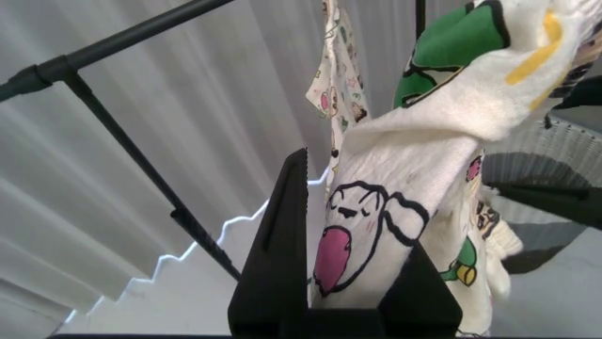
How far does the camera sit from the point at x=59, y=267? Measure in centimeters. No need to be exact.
About 131 cm.

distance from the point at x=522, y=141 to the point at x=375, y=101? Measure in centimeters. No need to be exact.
About 69 cm.

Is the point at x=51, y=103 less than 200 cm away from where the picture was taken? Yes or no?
Yes.

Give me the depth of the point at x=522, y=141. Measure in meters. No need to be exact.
About 1.06 m.

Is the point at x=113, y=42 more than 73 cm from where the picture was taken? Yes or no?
No.

